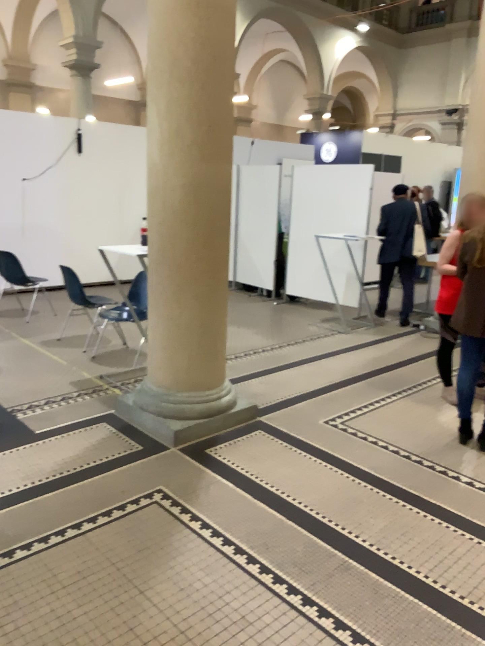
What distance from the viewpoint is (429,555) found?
245 cm

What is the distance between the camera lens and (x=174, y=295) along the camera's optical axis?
3381mm

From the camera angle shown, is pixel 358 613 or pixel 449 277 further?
pixel 449 277

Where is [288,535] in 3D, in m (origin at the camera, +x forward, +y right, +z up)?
(2.54, 0.21, -1.00)

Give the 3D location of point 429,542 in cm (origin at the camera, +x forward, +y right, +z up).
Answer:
(254, 87, -104)

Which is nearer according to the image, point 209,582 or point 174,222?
point 209,582

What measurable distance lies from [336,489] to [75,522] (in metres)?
1.36

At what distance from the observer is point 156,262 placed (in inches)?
133

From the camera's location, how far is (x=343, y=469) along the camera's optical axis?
318 centimetres

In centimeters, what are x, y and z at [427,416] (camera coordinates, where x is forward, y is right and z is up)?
(398, 135, -70)

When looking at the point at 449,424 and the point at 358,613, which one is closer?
the point at 358,613

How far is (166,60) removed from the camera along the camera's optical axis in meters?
3.07

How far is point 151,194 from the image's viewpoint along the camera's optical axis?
10.7 ft

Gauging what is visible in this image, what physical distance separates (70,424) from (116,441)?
0.42 metres

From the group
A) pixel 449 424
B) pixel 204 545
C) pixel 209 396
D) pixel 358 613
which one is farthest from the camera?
pixel 449 424

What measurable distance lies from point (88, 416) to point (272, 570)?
1.89m

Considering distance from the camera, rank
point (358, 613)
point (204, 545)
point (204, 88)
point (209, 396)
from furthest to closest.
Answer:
1. point (209, 396)
2. point (204, 88)
3. point (204, 545)
4. point (358, 613)

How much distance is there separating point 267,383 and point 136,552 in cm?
223

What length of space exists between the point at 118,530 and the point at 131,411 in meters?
1.14

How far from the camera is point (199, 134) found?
3170 mm

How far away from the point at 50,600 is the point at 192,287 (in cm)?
187

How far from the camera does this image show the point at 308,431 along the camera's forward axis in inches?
144

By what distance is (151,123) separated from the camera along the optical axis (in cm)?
316
